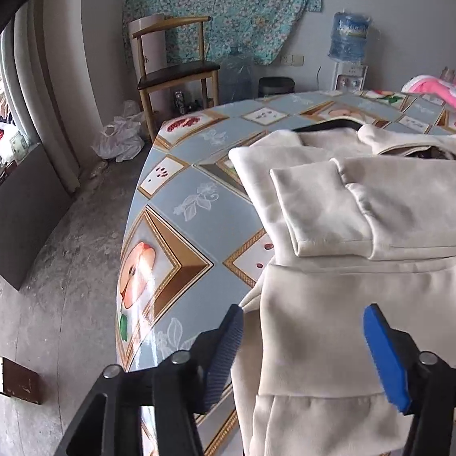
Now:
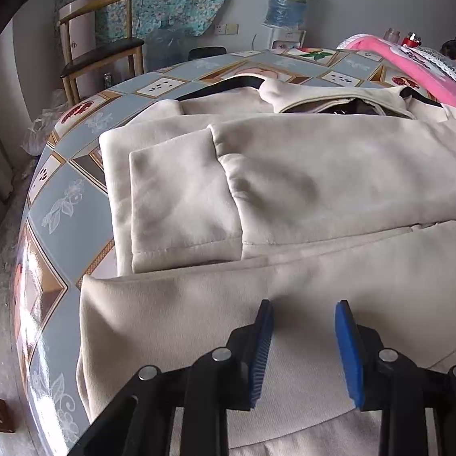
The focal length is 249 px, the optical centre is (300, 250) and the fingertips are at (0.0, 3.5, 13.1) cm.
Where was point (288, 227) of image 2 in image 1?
[401, 237]
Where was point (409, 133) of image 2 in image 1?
out of view
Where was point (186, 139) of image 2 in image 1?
[317, 166]
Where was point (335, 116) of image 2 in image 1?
[419, 160]
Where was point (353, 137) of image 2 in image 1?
[432, 177]
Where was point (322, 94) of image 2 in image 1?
[409, 142]
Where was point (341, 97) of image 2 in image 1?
[422, 145]
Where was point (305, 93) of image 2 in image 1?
[395, 140]
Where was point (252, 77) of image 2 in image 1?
[351, 121]
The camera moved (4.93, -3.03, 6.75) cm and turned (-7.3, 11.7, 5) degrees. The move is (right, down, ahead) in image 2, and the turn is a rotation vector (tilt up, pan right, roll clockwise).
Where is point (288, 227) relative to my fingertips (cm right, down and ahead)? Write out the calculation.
Same point in image 1: (401, 237)
Lens distortion: too large to triangulate
Depth by eye ≈ 14.6 cm
Right of the camera = (x - centre x) * depth / focal length = (288 - 300) * 14.6 / 249 = -0.7 cm
Down from the camera = (y - centre y) * depth / focal length = (227 - 250) * 14.6 / 249 = -1.3 cm
From the fingertips = (right, down, depth) - fingertips = (-0.7, -1.3, 14.6) - (0.0, 3.5, 13.1) = (-0.7, -4.8, 1.5) cm
Is that point where the fingertips would close? no
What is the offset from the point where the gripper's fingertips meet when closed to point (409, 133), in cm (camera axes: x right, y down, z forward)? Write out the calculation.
Same point in image 1: out of view, so can't triangulate
Depth by eye ≈ 25.9 cm
Right of the camera ≈ 13.3 cm
Down from the camera ≈ -14.4 cm
From the fingertips = (right, down, depth) - fingertips = (13.3, -14.4, 25.9) - (0.0, 3.5, 13.1) = (13.3, -17.9, 12.8) cm
Is that point where the fingertips would close? no
